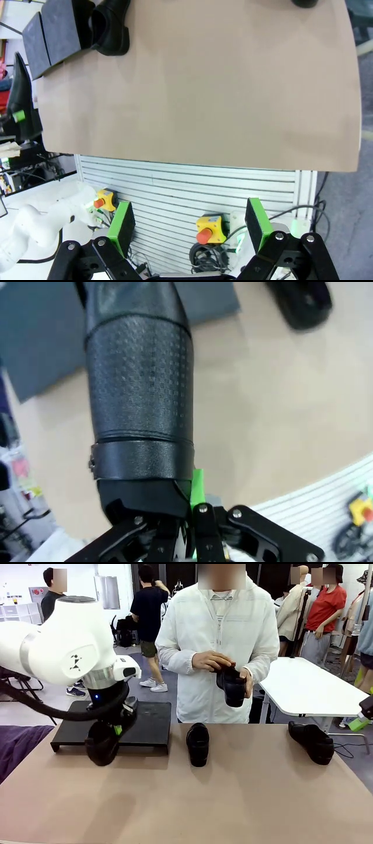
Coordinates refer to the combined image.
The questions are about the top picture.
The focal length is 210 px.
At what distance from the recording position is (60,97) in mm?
729

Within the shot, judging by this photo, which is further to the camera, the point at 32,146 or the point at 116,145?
the point at 32,146

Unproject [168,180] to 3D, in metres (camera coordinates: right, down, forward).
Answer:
(-0.062, 0.124, 0.714)

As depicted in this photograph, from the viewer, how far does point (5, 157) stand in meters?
1.39

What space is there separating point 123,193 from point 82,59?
0.56m

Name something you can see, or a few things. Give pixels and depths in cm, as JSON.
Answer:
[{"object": "brown tabletop", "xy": [204, 93], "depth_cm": 43.7}]

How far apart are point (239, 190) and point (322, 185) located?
0.86 m

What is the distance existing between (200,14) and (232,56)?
4.78 inches

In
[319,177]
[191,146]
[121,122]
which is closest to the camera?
[191,146]

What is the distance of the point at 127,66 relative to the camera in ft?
1.72

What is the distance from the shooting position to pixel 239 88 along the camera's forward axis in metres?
0.40

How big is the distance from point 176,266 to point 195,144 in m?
0.61

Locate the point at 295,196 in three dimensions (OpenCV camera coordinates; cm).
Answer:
(29.4, 14.0, 50.7)

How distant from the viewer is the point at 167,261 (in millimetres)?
817

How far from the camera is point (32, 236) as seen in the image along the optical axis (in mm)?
607

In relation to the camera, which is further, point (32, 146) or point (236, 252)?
point (32, 146)

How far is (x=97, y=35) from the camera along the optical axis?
17.92 inches

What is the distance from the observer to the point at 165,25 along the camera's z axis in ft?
1.46
